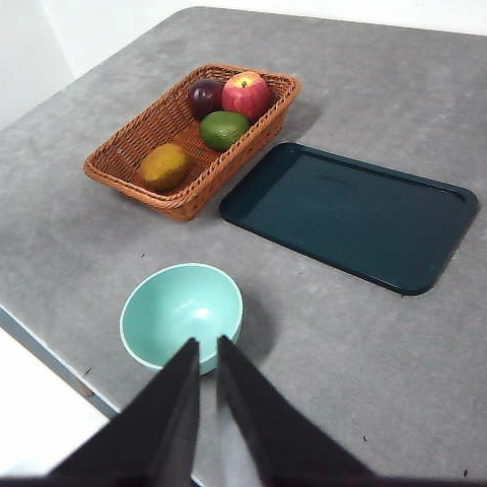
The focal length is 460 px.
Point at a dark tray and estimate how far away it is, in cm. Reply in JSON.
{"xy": [386, 225], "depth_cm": 51.4}
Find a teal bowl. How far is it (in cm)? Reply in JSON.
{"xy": [185, 301], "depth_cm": 48.5}
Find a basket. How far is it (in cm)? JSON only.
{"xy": [164, 122], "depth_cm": 69.7}
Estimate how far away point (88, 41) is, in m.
1.447
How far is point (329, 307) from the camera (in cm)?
46.6
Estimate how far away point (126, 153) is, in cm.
66.5
